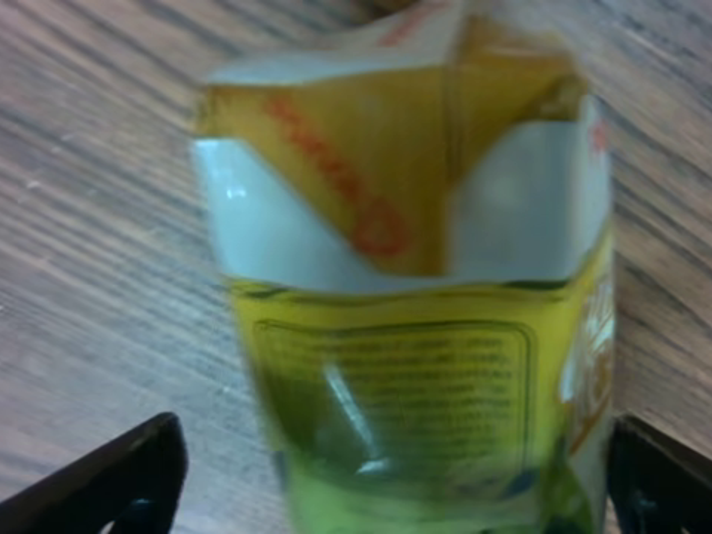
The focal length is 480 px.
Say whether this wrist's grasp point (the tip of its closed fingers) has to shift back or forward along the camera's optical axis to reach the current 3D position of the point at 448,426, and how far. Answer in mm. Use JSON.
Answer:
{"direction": "back", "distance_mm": 25}

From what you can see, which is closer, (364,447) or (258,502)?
(364,447)

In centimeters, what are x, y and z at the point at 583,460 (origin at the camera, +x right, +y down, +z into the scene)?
(3.9, 3.3, 7.9)

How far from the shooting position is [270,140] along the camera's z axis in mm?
67

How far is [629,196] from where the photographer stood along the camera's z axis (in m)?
0.098

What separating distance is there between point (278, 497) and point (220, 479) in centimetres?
1.8

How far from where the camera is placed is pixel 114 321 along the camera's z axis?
12.6 cm

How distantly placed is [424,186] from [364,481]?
0.045 metres

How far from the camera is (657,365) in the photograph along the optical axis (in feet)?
0.371

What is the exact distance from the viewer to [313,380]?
0.236 ft

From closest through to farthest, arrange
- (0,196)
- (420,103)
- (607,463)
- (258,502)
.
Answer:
(420,103) < (607,463) < (0,196) < (258,502)

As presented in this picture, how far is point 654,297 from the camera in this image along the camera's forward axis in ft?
0.349

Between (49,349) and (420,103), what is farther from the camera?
(49,349)

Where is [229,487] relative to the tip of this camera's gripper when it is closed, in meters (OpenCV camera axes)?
(-0.044, 0.031, 0.050)

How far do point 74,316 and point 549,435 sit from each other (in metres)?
0.115

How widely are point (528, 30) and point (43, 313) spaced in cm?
13.1

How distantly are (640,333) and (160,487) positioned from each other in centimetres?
10.8

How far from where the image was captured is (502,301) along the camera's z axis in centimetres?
6.7

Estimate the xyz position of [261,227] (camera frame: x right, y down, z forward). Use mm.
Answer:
(-13, -6, 70)

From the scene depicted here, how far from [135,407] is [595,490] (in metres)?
0.116

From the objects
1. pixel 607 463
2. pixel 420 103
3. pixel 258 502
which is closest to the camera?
pixel 420 103

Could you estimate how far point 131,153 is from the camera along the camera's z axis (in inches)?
4.23

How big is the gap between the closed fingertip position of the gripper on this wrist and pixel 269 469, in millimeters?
61

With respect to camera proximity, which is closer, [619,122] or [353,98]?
[353,98]

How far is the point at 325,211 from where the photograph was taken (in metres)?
0.067

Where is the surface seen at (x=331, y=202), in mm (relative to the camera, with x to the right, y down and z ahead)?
(-3, -9, 67)

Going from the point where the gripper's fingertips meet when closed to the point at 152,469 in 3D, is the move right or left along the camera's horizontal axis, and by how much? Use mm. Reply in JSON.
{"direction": "left", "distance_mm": 42}
